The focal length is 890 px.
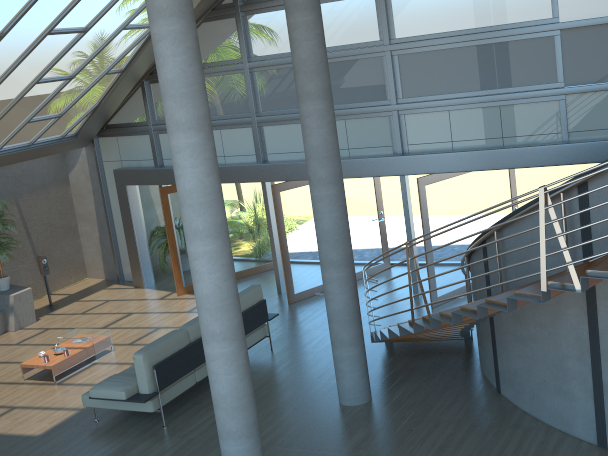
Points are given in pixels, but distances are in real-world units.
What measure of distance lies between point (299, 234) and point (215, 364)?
6768 mm

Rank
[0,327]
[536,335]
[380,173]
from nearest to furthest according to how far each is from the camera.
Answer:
[536,335] < [380,173] < [0,327]

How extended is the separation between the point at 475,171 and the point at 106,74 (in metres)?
6.09

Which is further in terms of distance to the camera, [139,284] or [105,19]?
[139,284]

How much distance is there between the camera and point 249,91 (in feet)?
47.4

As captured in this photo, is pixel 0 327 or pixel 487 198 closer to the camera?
pixel 487 198

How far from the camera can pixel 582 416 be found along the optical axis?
27.4 feet

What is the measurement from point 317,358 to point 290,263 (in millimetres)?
2913

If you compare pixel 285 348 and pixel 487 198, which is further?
pixel 487 198

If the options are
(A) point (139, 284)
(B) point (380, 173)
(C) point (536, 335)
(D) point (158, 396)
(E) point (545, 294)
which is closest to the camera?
(E) point (545, 294)

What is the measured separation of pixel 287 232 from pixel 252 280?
7.50 ft

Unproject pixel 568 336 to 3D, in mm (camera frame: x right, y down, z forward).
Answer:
(2499, 1025, 8290)

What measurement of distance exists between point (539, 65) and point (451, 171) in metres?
1.92

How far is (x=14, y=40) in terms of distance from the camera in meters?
11.4

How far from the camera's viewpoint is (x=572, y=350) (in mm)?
8286

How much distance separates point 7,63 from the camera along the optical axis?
1195cm

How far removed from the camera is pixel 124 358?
508 inches

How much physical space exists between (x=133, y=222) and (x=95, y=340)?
4.06 meters

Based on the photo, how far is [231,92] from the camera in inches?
580

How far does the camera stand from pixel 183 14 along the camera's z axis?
7232 millimetres

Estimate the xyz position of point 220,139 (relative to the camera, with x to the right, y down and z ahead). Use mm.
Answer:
(-1412, -1501, 15102)

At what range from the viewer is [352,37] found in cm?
1330

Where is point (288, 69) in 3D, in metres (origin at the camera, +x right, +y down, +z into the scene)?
(-0.24, -2.50, 14.00)
